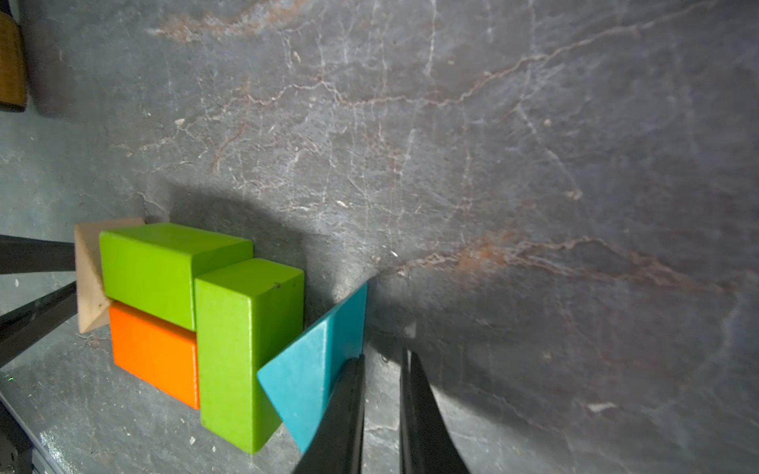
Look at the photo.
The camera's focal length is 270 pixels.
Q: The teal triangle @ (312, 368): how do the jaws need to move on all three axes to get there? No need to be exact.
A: Head 24 mm to the left, 15 mm up and 6 mm back.
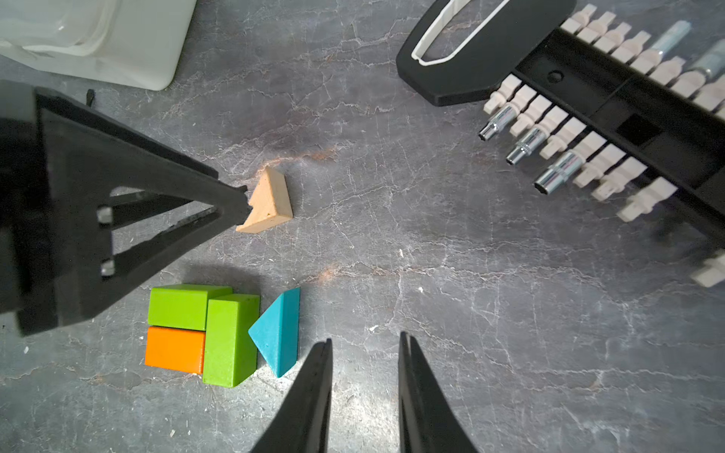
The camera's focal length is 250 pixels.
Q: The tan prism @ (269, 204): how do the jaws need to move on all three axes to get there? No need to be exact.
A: Head 79 mm to the left, 4 mm up and 133 mm forward.
